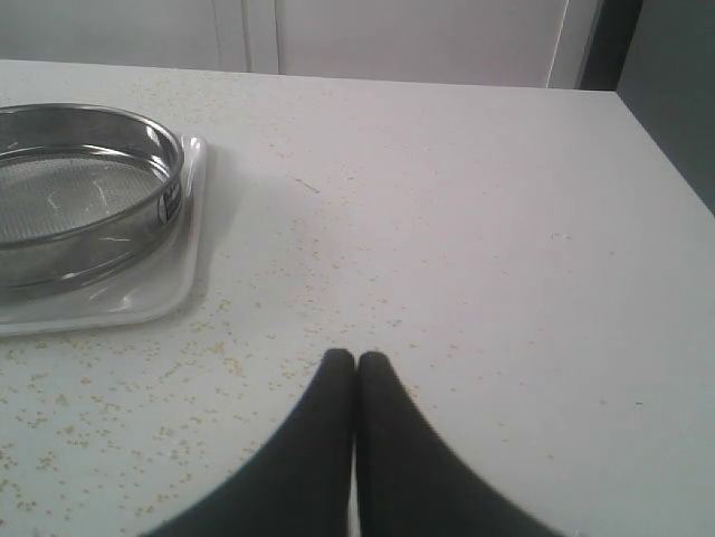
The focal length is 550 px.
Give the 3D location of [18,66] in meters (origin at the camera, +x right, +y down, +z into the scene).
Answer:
(-0.430, -0.228, 0.707)

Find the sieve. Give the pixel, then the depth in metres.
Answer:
[79,190], 0.455 metres

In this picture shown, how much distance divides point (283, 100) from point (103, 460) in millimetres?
460

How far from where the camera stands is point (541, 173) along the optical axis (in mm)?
517

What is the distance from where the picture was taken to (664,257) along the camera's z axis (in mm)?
419

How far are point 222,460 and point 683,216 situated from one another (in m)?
0.411

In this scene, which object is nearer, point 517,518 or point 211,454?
point 517,518

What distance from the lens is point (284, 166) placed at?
515 millimetres

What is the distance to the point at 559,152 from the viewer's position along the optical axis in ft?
1.810

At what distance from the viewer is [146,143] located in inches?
18.68

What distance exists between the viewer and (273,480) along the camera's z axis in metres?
0.071

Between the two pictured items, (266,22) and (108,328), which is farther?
(266,22)

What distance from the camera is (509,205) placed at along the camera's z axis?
0.471 m

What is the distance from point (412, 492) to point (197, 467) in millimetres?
236

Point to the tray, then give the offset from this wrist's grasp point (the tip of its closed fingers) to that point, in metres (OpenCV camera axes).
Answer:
(183, 269), offset (-0.119, -0.016, 0.262)

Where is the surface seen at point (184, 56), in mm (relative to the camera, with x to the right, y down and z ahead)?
(-331, -366, 1072)

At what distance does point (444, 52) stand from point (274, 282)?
77.5cm

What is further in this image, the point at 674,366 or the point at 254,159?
the point at 254,159

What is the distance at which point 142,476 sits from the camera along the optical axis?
26.8 centimetres
